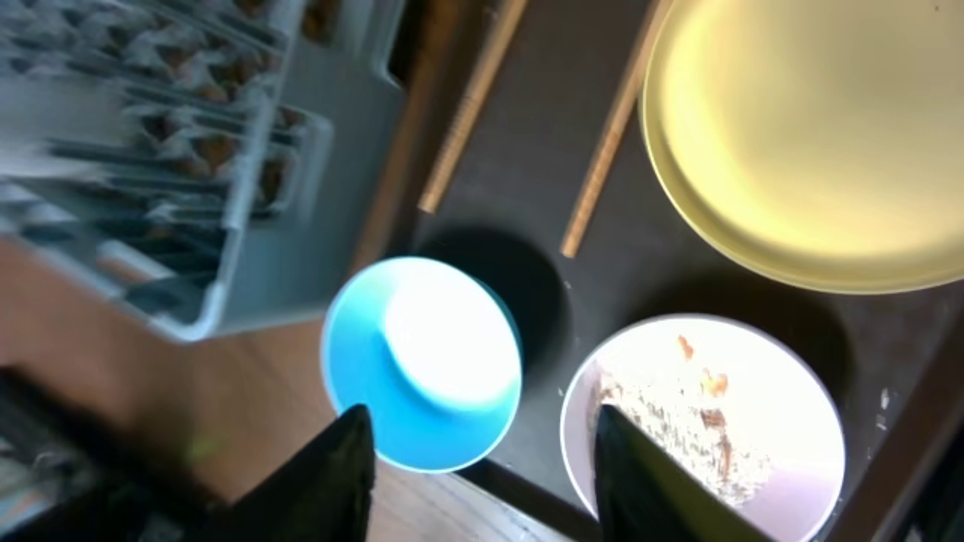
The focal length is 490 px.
Which direction, right or left, gets the light blue bowl at (440, 426) over to the round yellow plate at (802, 100)?
right
Tell me whether the round yellow plate at (802, 100) needs to go down or up in the image to reach the light blue bowl at (440, 426).
down
